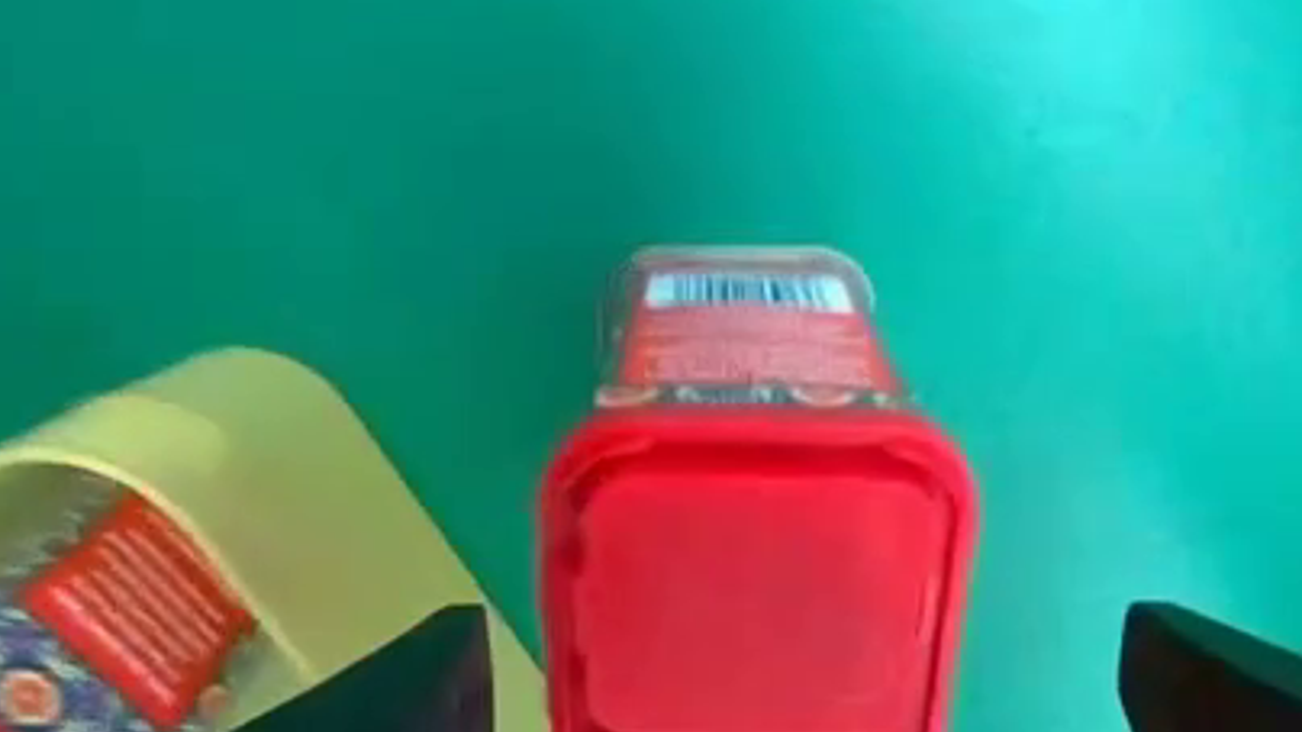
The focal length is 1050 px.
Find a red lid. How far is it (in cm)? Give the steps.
Position in the image: (755, 530)
Opposite edges: (546, 646), (952, 646)
Apparent size = 952 - 546 = 406 px
Physical size ~ 4.8 cm
Distance = focal length * physical size / apparent size = 1050 * 4.8 / 406 = 12.4 cm
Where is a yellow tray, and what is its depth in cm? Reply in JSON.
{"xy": [233, 436], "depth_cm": 15.4}
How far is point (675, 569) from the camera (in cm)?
11.8
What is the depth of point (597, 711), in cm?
12.5
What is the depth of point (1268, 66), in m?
0.177
